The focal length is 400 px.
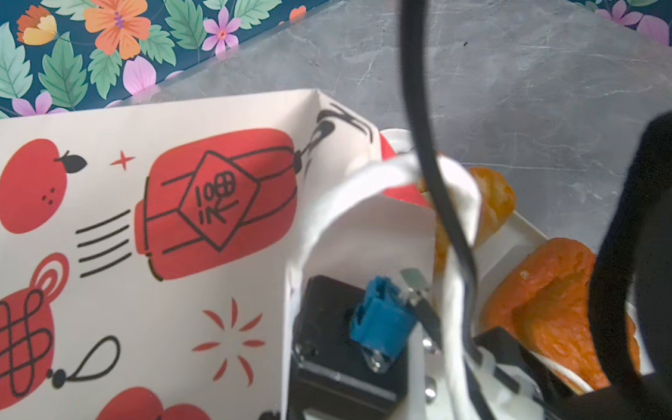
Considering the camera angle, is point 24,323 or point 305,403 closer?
point 305,403

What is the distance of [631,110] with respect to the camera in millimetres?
492

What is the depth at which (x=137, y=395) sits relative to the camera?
0.414ft

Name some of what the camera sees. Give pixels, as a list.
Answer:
- white handle (354, 185)

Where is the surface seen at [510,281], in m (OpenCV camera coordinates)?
(0.131, 0.052, 0.326)

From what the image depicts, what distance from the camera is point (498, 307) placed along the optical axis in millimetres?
313

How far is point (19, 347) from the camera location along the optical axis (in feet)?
0.461

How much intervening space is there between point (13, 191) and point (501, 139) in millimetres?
434

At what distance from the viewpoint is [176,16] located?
45.7cm

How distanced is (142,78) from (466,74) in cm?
39.9

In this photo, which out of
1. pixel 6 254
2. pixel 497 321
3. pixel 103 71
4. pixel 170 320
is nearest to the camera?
pixel 170 320

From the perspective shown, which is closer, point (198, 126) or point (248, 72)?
point (198, 126)

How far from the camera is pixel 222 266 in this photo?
0.140 metres

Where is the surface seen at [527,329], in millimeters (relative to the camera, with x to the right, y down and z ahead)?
(129, 77, 293)

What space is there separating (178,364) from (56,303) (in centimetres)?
6.1

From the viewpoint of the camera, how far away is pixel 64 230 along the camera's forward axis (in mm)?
157

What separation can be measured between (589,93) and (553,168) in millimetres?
135

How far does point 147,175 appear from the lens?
0.162 meters
